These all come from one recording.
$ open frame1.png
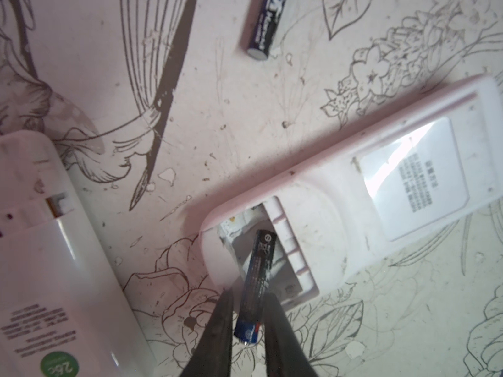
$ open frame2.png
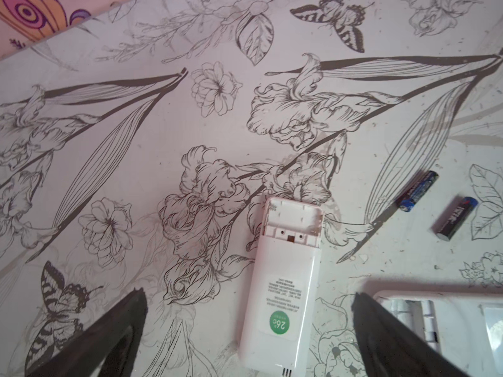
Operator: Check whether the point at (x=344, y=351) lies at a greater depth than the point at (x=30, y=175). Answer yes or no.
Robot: no
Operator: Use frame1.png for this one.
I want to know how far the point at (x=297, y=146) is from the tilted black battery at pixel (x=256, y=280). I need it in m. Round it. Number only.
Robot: 0.06
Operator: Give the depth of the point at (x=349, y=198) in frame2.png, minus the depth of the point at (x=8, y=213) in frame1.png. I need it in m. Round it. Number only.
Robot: 0.12
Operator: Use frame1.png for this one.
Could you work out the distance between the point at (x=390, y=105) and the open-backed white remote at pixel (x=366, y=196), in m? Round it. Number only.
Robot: 0.04
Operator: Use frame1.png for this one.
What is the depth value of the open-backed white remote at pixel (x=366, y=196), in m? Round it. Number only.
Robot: 0.10
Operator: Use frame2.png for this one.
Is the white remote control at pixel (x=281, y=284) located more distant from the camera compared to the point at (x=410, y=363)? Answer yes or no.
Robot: yes
